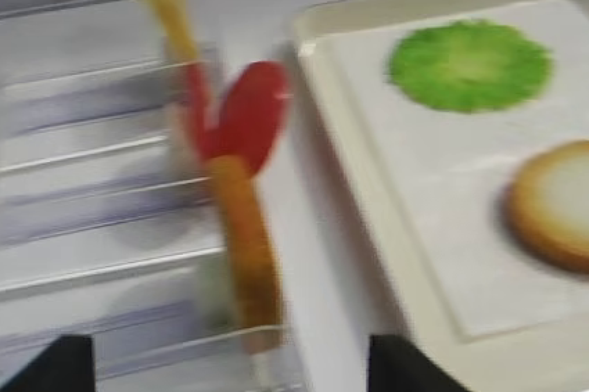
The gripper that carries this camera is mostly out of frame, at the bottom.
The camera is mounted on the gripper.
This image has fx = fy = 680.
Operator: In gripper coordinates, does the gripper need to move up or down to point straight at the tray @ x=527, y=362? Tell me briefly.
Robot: Move the gripper down.
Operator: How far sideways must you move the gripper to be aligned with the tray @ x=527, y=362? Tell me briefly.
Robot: Roughly 150 mm right for the tray @ x=527, y=362.
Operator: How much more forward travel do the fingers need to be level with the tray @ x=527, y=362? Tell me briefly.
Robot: About 188 mm.
